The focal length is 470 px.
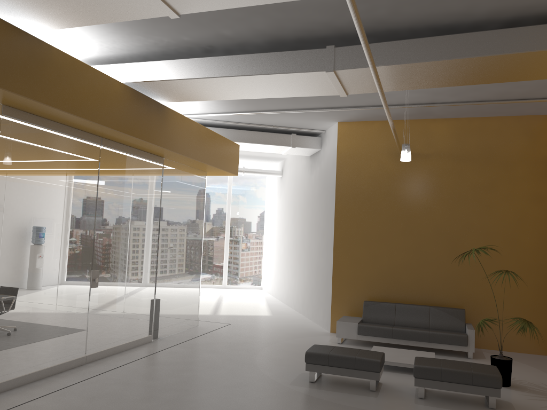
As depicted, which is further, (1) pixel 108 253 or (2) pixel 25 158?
(1) pixel 108 253

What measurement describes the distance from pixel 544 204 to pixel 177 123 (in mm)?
6918

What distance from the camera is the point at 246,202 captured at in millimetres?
17940

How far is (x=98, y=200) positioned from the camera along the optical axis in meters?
6.95

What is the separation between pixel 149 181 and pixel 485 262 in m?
6.48

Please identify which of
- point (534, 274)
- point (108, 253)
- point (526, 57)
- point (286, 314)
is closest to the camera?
point (526, 57)

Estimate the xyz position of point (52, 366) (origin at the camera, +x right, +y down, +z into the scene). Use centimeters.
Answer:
(-288, 210, 617)

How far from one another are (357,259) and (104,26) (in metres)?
6.47

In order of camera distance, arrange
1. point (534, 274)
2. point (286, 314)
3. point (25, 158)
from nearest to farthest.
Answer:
point (25, 158)
point (534, 274)
point (286, 314)

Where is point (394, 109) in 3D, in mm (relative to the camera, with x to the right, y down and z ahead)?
(2326, -1843, 9107)

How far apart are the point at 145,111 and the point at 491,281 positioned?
7019 mm

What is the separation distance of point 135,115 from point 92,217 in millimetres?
1605

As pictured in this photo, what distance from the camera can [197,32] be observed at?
6075 mm

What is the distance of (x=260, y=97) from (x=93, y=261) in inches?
136

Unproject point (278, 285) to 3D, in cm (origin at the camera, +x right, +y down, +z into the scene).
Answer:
(15, 259, 1518)

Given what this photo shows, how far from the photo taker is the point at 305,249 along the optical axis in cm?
1226

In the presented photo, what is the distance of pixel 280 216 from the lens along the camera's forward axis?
50.5ft

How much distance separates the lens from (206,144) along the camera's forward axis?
29.9ft

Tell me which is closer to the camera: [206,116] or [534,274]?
[534,274]

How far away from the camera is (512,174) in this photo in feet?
29.9

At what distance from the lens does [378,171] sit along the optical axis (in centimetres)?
992

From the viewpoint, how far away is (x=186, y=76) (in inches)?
256

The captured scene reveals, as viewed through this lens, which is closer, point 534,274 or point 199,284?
point 534,274
